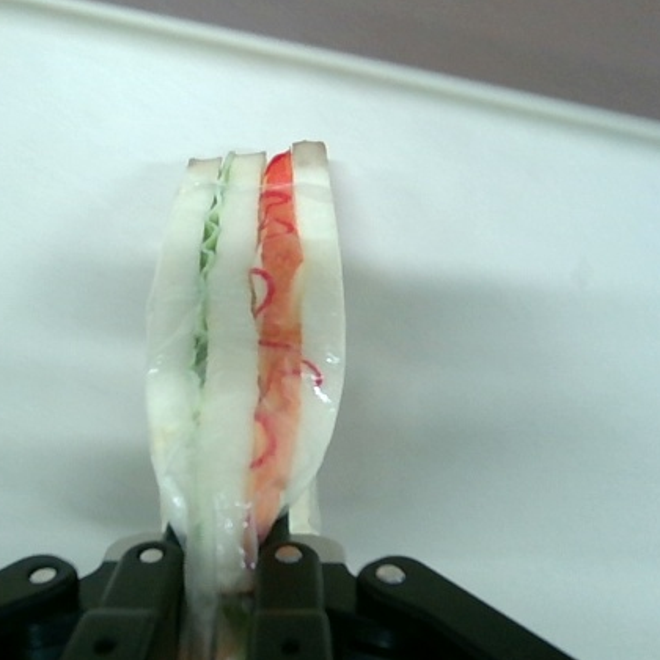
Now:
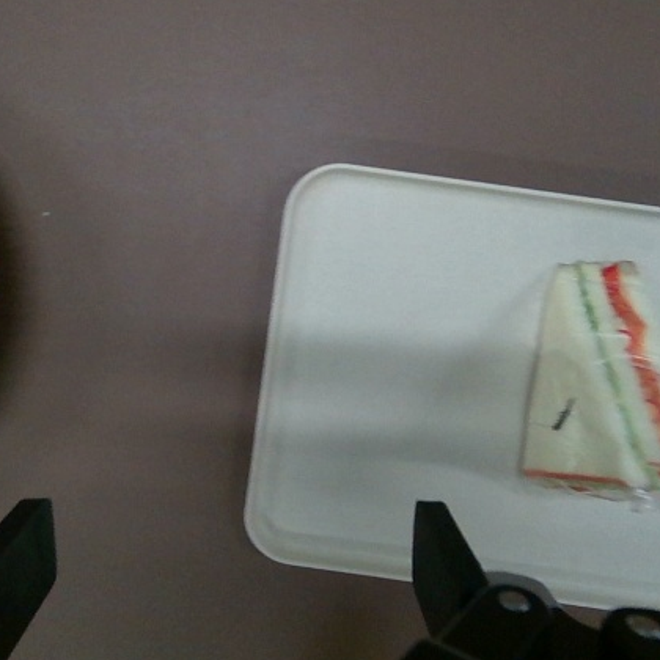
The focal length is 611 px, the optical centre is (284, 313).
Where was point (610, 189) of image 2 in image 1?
[486, 76]
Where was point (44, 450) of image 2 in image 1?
out of view
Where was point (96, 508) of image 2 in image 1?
out of view
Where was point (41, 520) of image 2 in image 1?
on the gripper
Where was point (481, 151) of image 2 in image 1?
out of view
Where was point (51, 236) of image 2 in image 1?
out of view
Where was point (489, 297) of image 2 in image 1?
hidden
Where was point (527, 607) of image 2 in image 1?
on the gripper
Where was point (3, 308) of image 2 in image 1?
out of view
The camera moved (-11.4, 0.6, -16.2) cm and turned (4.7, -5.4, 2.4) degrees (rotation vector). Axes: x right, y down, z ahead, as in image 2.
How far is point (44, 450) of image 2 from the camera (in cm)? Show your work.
Same point in image 1: out of view, so can't triangulate
Estimated depth ≈ 41.8 cm
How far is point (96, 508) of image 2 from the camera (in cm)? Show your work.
Same point in image 1: out of view, so can't triangulate
Estimated depth ≈ 42.3 cm
